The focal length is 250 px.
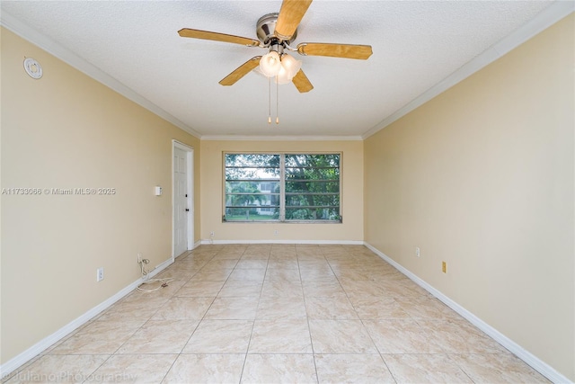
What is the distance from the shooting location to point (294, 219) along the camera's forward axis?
5742 mm

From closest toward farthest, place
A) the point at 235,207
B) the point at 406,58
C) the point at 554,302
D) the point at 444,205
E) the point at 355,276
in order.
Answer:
the point at 554,302 < the point at 406,58 < the point at 444,205 < the point at 355,276 < the point at 235,207

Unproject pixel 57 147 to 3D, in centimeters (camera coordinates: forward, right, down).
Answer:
(205, -187, -36)

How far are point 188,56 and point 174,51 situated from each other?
4.5 inches

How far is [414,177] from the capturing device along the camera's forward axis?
3357mm

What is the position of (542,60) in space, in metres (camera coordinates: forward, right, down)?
(1.69, 1.71, -0.88)

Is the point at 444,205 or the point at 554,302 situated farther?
the point at 444,205

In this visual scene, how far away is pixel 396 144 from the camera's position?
3.91 meters

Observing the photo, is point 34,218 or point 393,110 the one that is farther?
point 393,110

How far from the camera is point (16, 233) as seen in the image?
174cm

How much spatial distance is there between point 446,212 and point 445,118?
1017 mm

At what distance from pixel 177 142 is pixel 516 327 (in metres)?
4.77

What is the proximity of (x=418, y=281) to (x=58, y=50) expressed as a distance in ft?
14.3

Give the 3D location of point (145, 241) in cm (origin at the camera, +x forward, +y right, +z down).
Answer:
(337, -190, 66)

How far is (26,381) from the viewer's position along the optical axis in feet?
5.31

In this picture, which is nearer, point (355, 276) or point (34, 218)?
point (34, 218)

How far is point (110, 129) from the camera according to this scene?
269cm

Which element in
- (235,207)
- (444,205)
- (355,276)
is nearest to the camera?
(444,205)

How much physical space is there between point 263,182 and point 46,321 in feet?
13.8

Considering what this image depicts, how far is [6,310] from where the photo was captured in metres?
1.66

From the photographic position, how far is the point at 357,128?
15.7 ft

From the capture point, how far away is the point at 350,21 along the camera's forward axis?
172 centimetres

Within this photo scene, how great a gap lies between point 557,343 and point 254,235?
4722 millimetres
